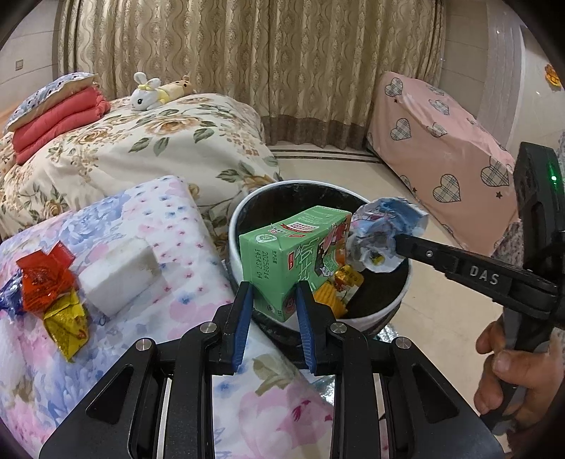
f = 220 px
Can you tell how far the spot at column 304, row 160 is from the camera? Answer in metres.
1.57 m
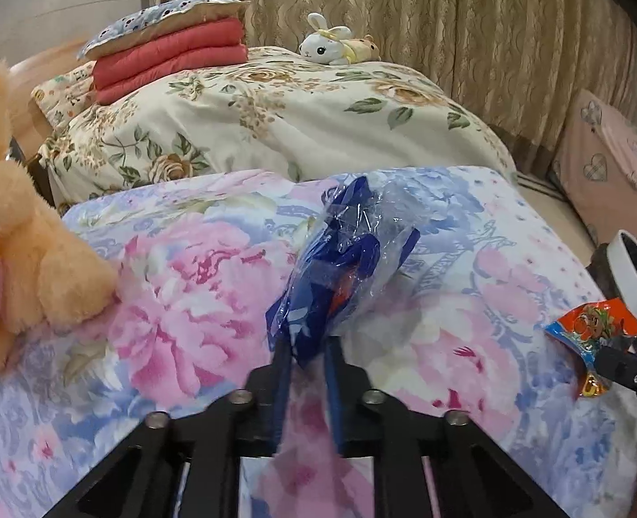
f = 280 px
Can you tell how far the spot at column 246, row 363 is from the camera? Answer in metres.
0.13 m
